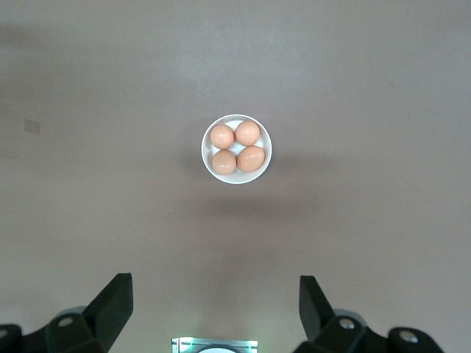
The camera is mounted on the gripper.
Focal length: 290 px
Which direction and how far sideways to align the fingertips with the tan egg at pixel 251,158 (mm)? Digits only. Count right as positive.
38
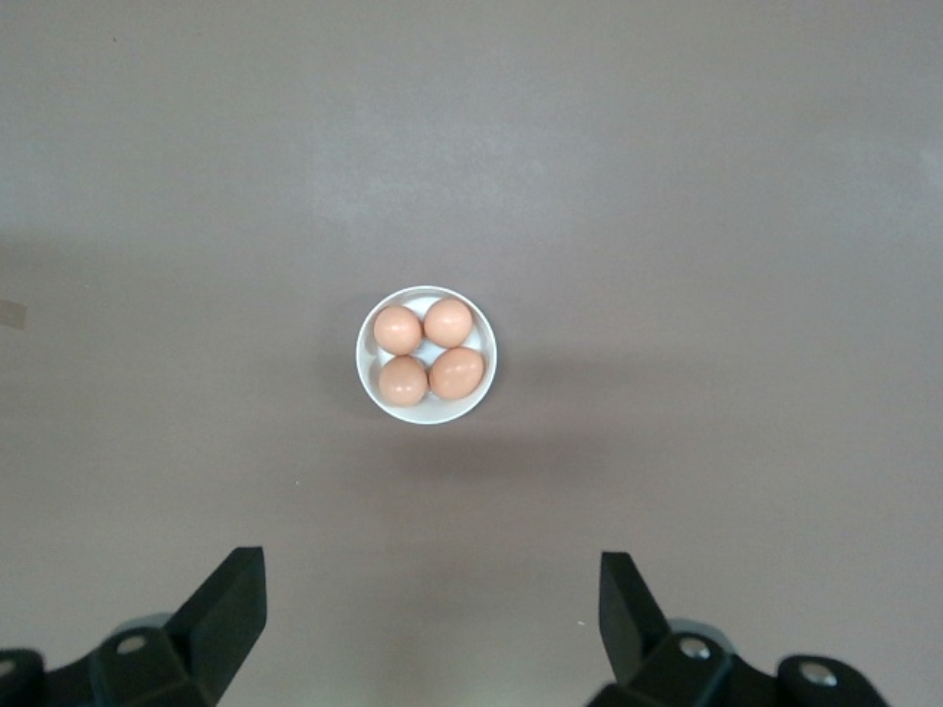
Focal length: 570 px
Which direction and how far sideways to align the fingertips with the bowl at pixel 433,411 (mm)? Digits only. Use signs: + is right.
-22
